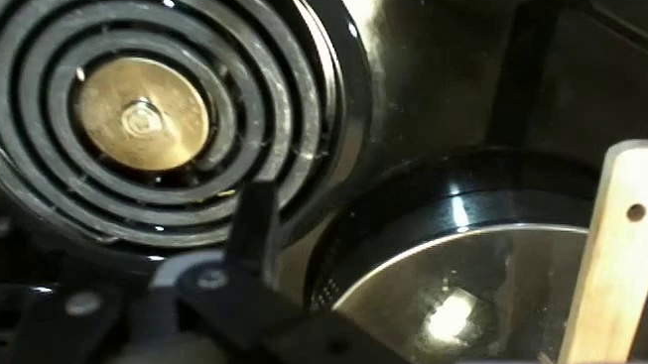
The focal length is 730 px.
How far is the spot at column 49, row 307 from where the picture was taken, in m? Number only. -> 0.108
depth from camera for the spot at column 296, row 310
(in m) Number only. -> 0.108
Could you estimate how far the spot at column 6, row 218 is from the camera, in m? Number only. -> 0.349
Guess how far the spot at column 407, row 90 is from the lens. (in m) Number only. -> 0.309
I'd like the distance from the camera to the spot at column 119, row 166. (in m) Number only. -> 0.325
